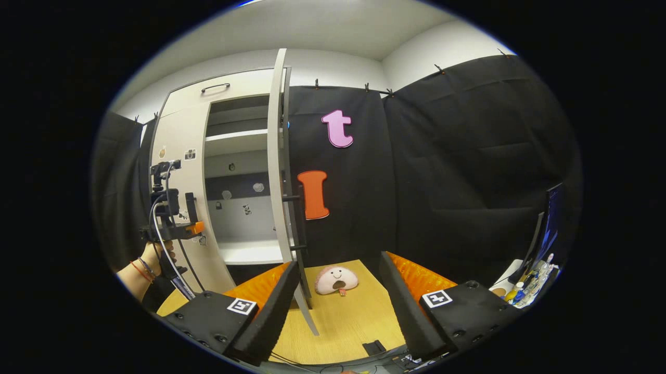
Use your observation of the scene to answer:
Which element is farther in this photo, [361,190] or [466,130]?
[361,190]

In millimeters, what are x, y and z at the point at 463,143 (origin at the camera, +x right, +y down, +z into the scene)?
(621, -260, 594)

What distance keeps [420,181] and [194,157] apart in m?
1.022

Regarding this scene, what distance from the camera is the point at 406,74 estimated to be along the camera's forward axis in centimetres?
105.7

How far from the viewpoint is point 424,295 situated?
64 mm

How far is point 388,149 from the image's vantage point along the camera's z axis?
981mm

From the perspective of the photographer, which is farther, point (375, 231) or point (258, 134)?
point (375, 231)

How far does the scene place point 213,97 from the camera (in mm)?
335

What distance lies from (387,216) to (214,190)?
0.980 m

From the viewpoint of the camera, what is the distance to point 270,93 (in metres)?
0.210

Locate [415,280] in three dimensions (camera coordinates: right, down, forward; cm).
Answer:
(5.6, 6.9, 8.9)

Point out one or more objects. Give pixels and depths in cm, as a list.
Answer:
- round plush toy (337,280): 67.6 cm

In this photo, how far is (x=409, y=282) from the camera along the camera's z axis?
8.8 cm

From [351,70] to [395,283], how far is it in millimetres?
1797

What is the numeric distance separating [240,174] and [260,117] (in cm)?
31.0

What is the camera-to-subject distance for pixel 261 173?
71.6cm

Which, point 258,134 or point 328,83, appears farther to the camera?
point 328,83

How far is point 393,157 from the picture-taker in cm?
101.5
